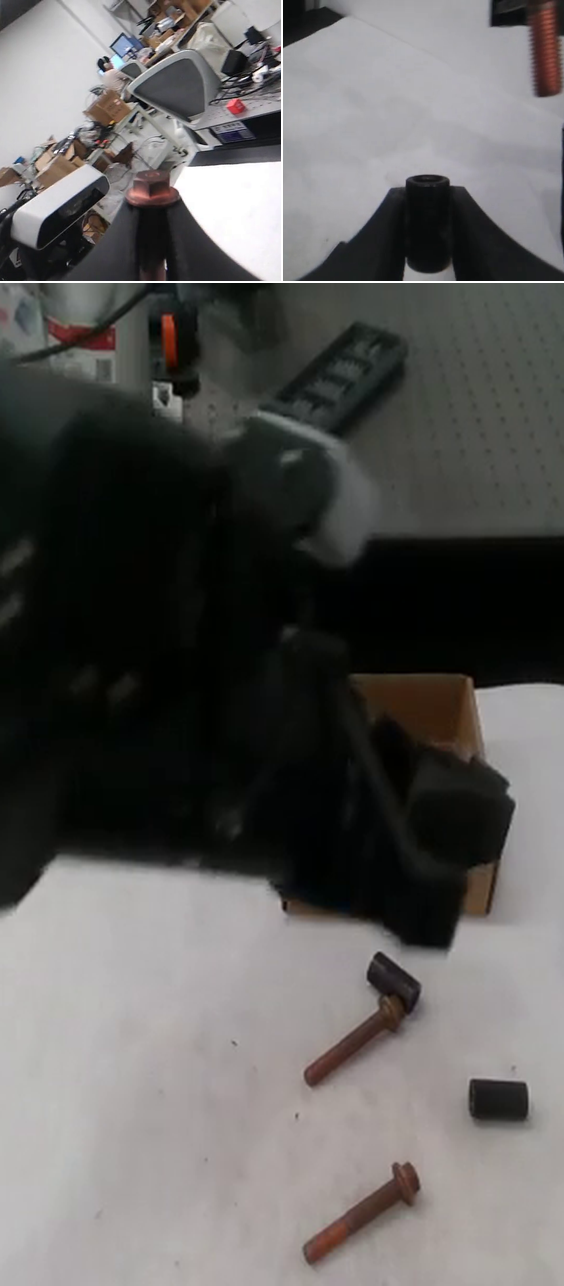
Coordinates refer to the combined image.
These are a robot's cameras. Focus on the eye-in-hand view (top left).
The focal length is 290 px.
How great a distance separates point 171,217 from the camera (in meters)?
0.098

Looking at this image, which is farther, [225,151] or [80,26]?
[80,26]

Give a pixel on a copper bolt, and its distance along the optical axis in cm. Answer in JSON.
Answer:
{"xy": [150, 188], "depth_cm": 10.1}

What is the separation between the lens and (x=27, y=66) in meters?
3.544

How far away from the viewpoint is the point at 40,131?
11.654 ft

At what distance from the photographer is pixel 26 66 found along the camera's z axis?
353.8 centimetres

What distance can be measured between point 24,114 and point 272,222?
348.5 cm

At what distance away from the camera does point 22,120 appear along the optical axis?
3.497 metres

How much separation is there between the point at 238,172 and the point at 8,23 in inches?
144.69

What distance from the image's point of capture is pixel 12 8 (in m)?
3.435

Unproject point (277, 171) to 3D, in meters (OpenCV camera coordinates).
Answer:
(0.234, 0.054, 0.490)

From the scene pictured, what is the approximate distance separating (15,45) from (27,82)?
46.8 centimetres

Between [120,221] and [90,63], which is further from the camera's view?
[90,63]

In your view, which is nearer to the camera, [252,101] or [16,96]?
[252,101]

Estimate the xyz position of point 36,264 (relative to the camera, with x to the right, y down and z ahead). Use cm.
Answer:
(-8.4, 10.0, 24.3)

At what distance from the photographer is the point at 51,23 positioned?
3647 millimetres

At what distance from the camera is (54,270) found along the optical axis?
9.73 inches

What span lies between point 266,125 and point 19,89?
343.6 cm
